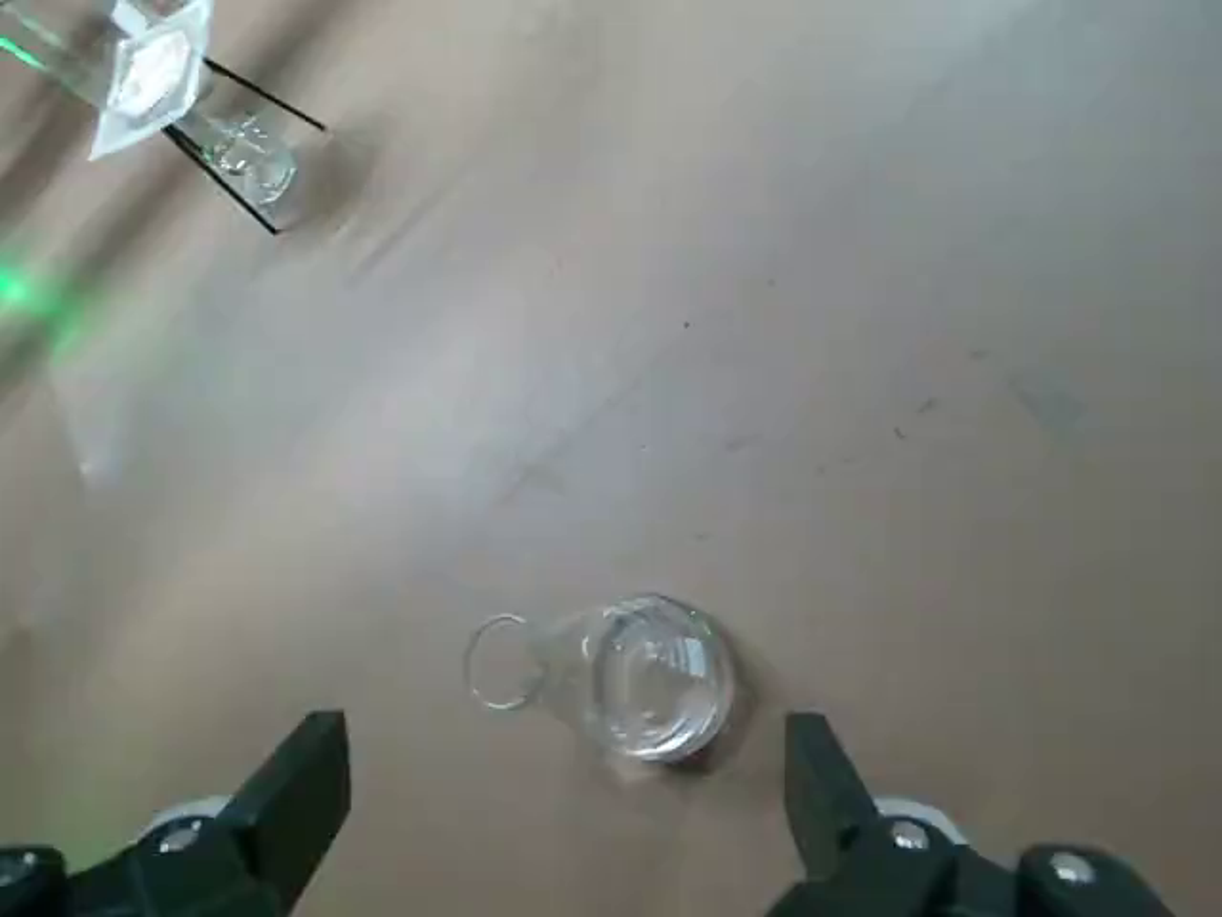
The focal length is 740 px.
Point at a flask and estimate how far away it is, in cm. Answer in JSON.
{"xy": [642, 681], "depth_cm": 40.0}
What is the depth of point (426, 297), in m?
0.566
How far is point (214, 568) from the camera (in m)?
0.583
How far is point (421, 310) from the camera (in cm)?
56.5
